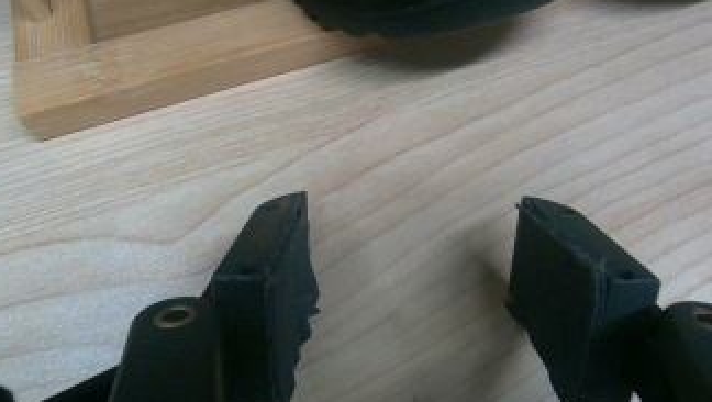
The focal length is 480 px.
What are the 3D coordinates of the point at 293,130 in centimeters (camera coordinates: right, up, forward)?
(-1.7, 1.9, 13.1)

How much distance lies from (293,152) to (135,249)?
0.148ft

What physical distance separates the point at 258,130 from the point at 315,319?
5.6 cm

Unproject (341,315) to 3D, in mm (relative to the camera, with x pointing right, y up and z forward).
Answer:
(-3, -25, 104)

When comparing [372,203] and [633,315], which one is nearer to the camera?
[633,315]

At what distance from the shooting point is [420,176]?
0.123 m

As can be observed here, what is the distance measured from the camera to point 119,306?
0.106 metres

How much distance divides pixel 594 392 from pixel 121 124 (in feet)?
0.420

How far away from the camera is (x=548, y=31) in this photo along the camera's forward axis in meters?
0.152

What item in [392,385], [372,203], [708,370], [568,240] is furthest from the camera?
[372,203]

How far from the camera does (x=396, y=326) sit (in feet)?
0.337

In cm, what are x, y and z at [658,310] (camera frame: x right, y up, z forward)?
(4.2, -1.5, 6.4)

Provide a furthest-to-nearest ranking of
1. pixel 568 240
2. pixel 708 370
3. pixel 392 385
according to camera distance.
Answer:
pixel 392 385, pixel 568 240, pixel 708 370

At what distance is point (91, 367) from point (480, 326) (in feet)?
0.271

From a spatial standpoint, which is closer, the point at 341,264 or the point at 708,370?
the point at 708,370

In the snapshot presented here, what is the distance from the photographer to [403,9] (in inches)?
4.67

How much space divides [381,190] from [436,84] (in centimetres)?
4.0

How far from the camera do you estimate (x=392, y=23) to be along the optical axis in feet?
0.397

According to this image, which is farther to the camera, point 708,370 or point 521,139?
point 521,139

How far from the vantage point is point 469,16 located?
11.9 centimetres

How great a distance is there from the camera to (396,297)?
106 millimetres

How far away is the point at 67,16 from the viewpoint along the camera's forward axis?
14.1cm

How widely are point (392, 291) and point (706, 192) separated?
8.7cm
